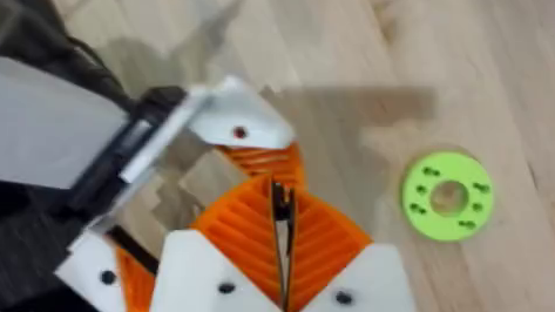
[INFO] the surface at <211, 222> depth (from camera): 169 mm
[INFO] the surface at <245, 298> to the surface at <435, 219> dist: 335 mm
[INFO] the surface at <245, 298> range from camera: 127 mm
[INFO] camera depth of the surface at <331, 190>: 440 mm
[INFO] range to the surface at <340, 47>: 417 mm
[INFO] camera-to-surface at <474, 282> distance: 446 mm
[INFO] distance from camera to the surface at <252, 234>: 166 mm
[INFO] the surface at <435, 219> depth (from camera): 418 mm
